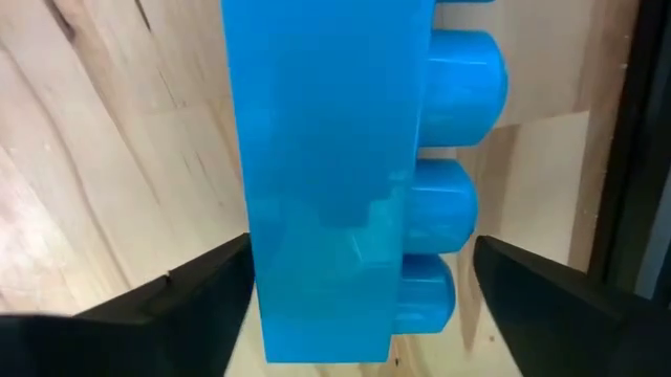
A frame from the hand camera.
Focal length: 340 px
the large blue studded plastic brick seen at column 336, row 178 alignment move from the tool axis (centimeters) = left by 1.0; up by 3.2
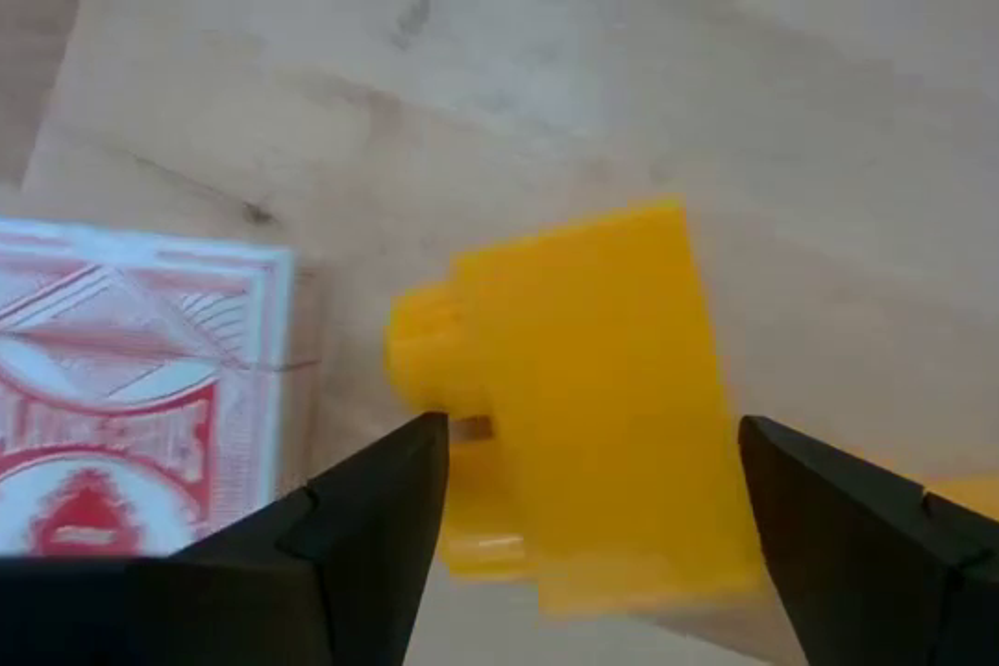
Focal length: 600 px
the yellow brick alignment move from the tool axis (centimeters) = left by 0.3; up by 1.2
